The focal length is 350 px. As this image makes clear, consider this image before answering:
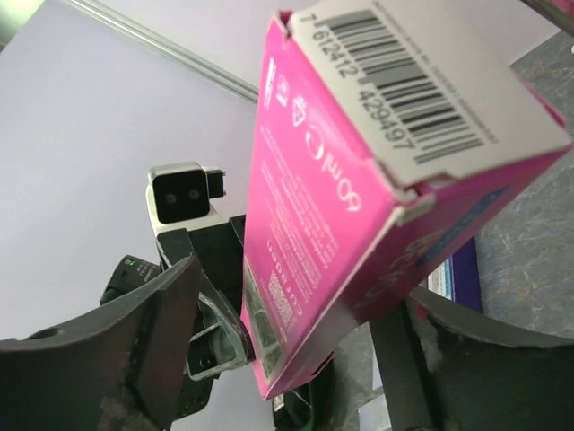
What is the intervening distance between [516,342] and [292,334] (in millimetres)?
56

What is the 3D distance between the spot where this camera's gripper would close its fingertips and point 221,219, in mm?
139

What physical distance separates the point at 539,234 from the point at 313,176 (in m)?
0.429

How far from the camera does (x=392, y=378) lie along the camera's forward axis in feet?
0.360

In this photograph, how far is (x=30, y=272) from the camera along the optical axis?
0.713 metres

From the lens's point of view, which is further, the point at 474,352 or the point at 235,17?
the point at 235,17

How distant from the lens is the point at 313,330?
3.53 inches

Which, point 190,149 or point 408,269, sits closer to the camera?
point 408,269

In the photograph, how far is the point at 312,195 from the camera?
0.066 m

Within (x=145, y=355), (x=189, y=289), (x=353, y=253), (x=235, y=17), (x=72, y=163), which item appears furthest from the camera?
(x=72, y=163)

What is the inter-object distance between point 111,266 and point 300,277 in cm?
78.2

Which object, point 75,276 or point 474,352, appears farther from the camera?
point 75,276

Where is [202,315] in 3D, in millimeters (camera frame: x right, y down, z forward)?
(-52, 61, 217)

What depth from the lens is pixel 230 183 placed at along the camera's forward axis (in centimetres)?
87.8

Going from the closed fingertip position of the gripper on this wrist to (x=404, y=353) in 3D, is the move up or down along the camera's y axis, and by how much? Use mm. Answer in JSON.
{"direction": "down", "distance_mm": 18}

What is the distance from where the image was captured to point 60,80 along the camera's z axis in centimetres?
80.3

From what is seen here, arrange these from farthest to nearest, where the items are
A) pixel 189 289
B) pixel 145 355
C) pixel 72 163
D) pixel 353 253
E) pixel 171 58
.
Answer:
pixel 171 58 > pixel 72 163 > pixel 189 289 > pixel 145 355 > pixel 353 253

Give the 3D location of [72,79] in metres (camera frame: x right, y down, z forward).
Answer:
(-0.498, -0.319, 0.810)

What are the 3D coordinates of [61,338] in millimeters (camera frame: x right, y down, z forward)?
(-44, 24, 68)

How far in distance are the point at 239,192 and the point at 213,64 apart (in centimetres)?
33.3

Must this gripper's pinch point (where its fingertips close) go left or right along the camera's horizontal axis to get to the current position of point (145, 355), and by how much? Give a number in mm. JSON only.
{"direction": "left", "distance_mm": 34}

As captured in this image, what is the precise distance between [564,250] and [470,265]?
109 millimetres

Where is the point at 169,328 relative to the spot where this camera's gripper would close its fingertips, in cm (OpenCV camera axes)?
(-3.4, 1.4, -4.0)

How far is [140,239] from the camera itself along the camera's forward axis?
0.789 m

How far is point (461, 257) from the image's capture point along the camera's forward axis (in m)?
0.451

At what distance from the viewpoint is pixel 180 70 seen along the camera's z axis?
0.891 m
